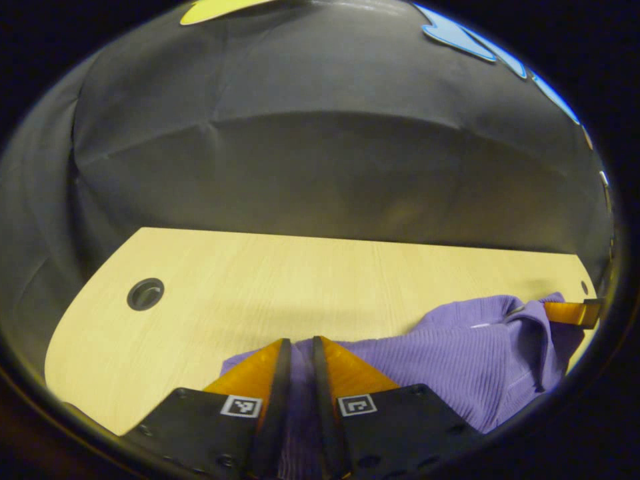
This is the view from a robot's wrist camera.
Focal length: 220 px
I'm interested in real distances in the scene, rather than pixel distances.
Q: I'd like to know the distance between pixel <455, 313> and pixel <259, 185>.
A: 11.9 inches
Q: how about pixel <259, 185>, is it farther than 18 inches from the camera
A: No
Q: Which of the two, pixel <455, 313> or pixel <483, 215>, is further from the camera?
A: Pixel <483, 215>
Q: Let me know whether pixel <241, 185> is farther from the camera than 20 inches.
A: No
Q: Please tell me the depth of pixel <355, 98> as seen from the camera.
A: 7.5 inches
